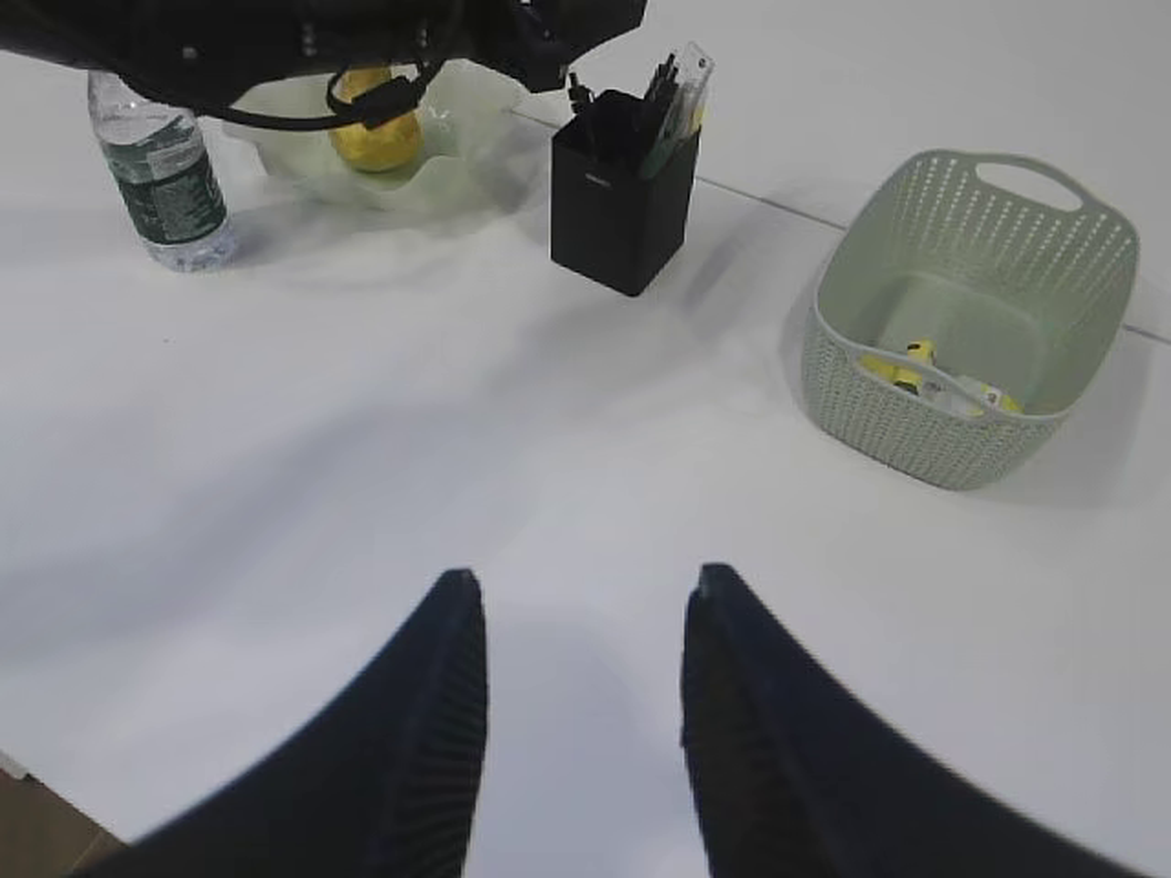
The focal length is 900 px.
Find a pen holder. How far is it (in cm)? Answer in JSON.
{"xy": [619, 224], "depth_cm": 58.8}
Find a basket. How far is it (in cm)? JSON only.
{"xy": [1014, 282], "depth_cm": 61.8}
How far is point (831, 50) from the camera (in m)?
0.84
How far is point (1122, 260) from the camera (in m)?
0.55
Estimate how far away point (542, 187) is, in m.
0.71
